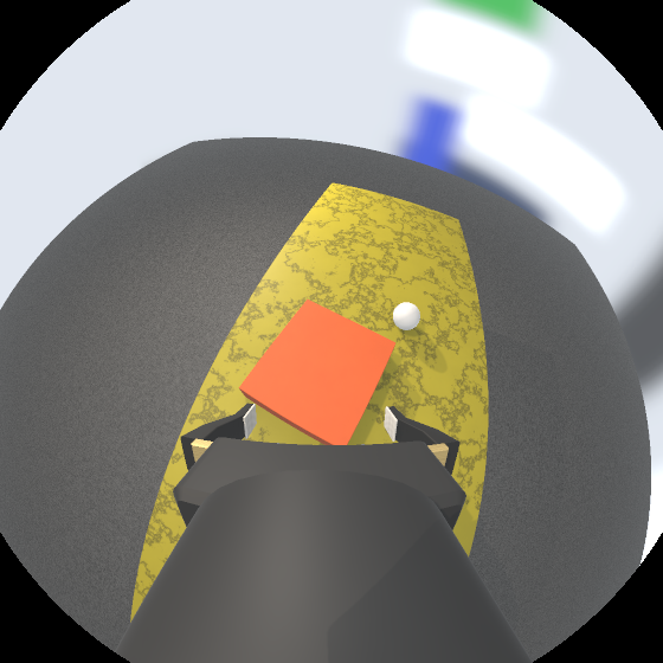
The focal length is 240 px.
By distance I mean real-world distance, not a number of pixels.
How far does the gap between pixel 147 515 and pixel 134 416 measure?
0.493m

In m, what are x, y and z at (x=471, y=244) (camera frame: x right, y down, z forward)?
(1.347, -0.836, 1.941)

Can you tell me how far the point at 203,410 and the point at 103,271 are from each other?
6.789 ft

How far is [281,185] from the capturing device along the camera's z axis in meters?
2.167

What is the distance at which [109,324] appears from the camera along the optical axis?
1101 millimetres

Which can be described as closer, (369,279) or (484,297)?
(369,279)

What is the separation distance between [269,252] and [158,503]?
5.020ft

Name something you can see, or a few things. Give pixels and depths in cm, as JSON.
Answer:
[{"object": "box", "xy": [320, 373], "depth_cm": 37.3}, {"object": "ball", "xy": [406, 316], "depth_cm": 44.9}]

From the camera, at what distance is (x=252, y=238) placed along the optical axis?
1.615m

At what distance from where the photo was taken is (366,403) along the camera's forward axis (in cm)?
35.4

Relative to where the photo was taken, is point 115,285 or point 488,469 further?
point 115,285

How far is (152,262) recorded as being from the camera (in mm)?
1422

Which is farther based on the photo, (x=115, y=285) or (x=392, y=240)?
(x=115, y=285)

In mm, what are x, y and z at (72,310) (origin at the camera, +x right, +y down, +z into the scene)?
(-2050, -164, 1108)

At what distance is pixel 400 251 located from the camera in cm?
64.2

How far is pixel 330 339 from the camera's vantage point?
40.9 centimetres

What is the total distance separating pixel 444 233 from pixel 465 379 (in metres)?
0.552

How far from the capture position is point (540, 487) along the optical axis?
0.806 metres
